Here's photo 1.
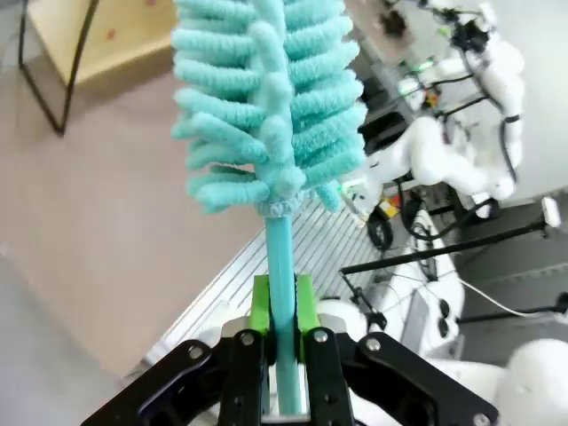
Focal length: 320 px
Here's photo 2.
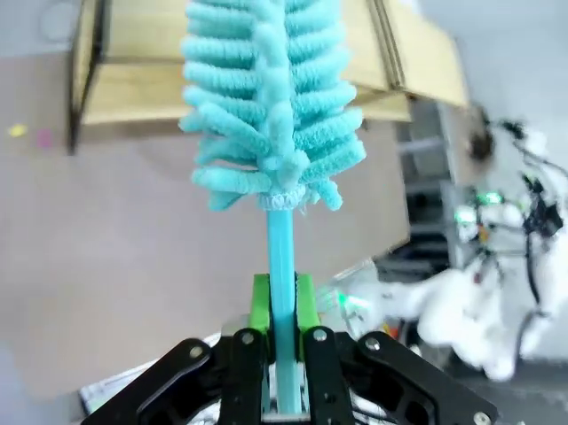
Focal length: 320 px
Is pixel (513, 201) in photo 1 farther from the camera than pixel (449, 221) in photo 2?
yes
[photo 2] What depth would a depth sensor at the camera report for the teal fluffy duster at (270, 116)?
0.100 m
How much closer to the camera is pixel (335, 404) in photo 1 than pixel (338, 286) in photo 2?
0.993 m
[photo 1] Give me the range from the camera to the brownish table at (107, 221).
0.505 m
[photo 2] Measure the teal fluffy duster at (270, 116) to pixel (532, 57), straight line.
3.579 m
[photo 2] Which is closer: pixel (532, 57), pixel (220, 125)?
pixel (220, 125)
